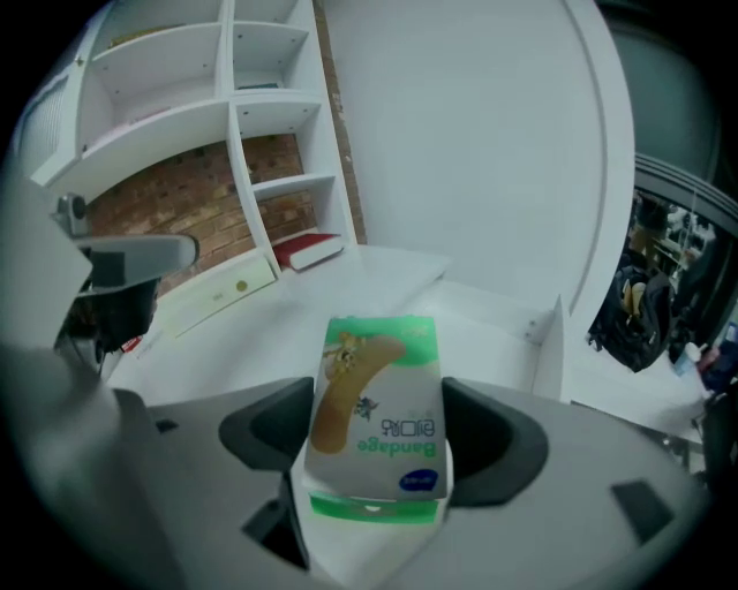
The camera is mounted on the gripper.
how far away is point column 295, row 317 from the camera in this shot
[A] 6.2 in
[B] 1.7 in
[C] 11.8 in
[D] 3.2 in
[C] 11.8 in
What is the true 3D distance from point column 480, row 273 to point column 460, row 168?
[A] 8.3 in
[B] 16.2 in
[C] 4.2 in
[B] 16.2 in
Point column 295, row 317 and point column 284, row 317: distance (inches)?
1.1 in
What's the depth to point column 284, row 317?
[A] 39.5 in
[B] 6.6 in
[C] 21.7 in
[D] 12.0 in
[D] 12.0 in
